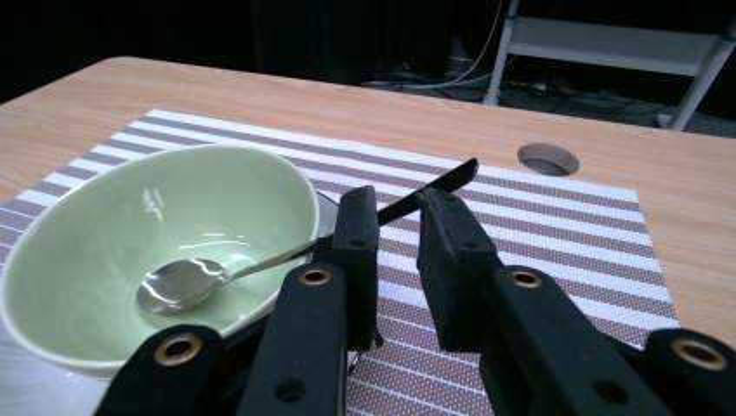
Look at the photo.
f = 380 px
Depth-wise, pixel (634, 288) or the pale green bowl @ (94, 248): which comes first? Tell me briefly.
That would be the pale green bowl @ (94, 248).
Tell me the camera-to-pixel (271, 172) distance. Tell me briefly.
I'd say 7.6 in.
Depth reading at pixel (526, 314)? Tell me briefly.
About 2.4 in.
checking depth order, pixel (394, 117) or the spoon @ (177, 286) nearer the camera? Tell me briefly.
The spoon @ (177, 286) is in front.
